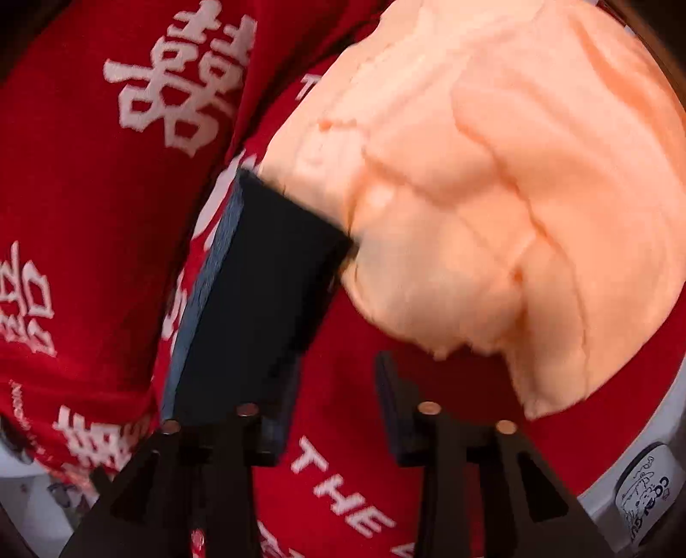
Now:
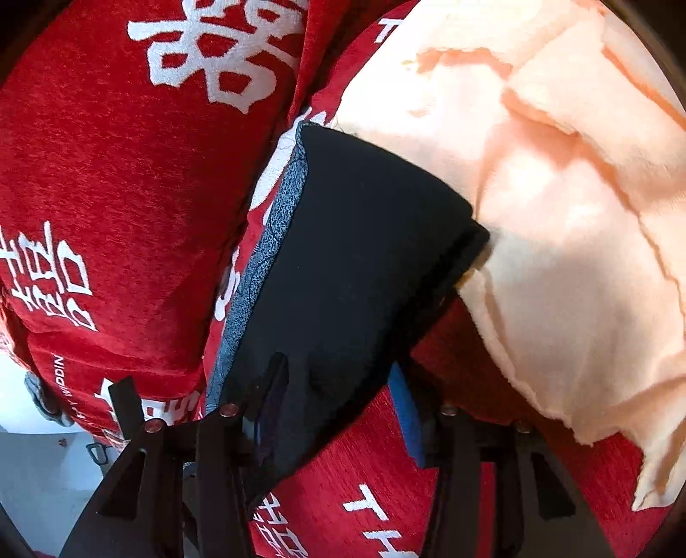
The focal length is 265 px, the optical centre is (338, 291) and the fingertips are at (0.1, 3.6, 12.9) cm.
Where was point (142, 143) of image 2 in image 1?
[108, 177]
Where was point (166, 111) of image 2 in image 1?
[130, 152]
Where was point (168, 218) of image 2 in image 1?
[126, 244]
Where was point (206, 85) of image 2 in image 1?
[164, 131]
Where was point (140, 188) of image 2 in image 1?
[103, 217]
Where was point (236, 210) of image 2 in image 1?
[181, 240]
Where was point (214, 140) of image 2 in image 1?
[167, 179]
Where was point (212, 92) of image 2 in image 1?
[169, 137]
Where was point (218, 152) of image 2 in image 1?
[169, 189]
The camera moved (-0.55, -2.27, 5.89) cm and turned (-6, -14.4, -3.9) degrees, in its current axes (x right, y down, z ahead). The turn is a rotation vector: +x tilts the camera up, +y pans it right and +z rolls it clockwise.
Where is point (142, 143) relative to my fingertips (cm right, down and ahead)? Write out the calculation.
In image 1: (108, 177)
Lens distortion: too large to triangulate
Depth ≈ 16.6 cm
Right of the camera ≈ -18.3 cm
Down from the camera ≈ -13.8 cm
Offset = (right, down, depth) − fingertips = (-18.3, -13.8, 16.6) − (0.1, 3.6, 12.9) = (-18.4, -17.4, 3.7) cm
Between the fingers? no
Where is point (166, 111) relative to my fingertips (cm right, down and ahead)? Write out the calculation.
In image 1: (130, 152)
Lens distortion: too large to triangulate
Depth ≈ 15.7 cm
Right of the camera ≈ -15.4 cm
Down from the camera ≈ -16.1 cm
Offset = (right, down, depth) − fingertips = (-15.4, -16.1, 15.7) − (0.1, 3.6, 12.9) = (-15.5, -19.7, 2.8) cm
Between the fingers? no
